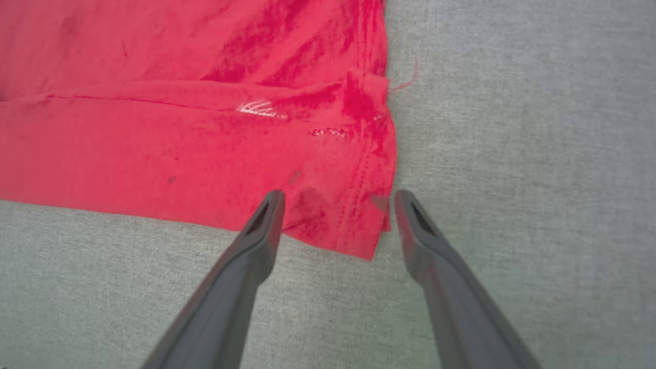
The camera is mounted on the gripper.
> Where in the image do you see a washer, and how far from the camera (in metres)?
No washer in this image
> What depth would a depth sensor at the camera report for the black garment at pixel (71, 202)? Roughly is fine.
Not in frame
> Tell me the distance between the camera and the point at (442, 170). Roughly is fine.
~0.14 m
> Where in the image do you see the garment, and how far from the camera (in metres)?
(172, 140), 0.16 m
